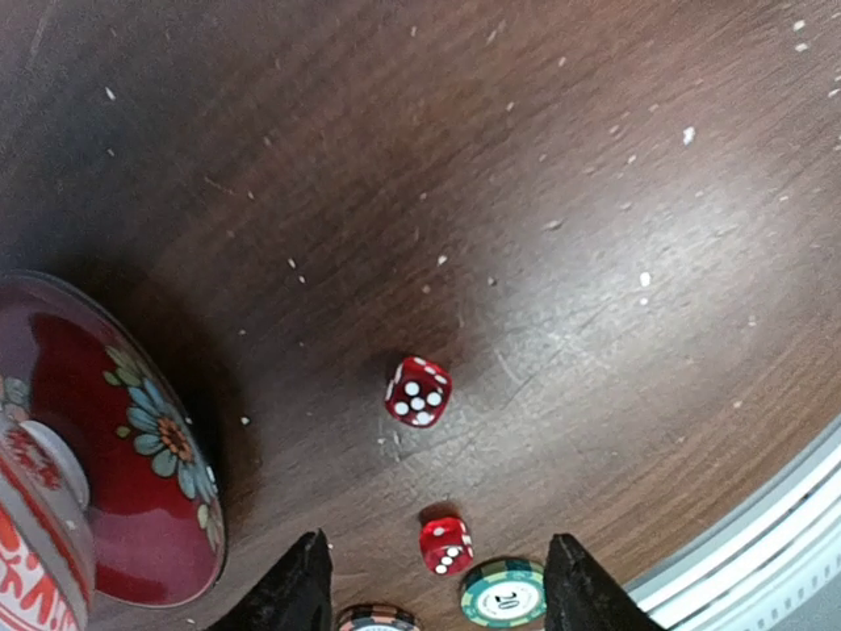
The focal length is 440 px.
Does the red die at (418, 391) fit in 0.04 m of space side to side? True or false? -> true
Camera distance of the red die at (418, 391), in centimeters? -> 12.3 cm
